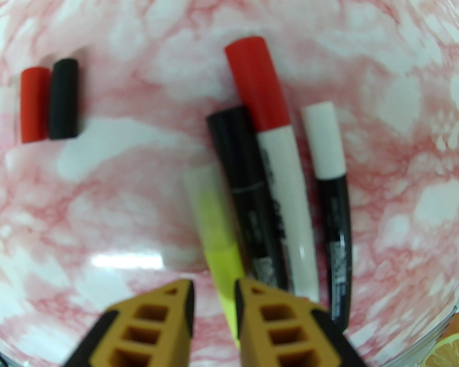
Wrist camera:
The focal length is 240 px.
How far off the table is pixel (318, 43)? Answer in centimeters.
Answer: 0
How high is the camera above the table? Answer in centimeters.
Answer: 10
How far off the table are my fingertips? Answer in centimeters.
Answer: 2
